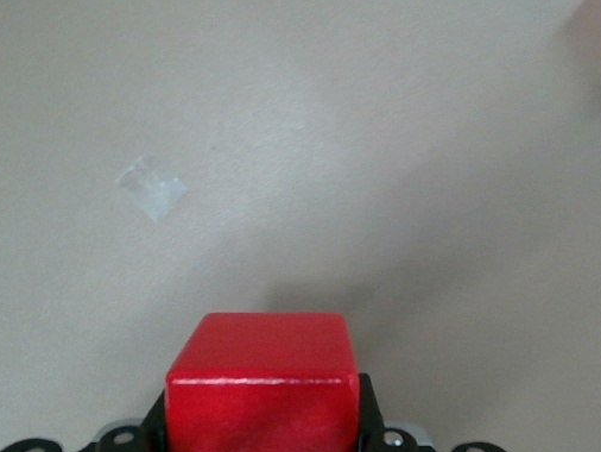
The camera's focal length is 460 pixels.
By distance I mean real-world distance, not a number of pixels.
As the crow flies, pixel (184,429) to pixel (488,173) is 196 mm.
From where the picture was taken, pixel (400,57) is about 238 mm away.
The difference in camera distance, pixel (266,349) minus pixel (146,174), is -104 mm.
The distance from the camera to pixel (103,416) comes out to 229 mm.
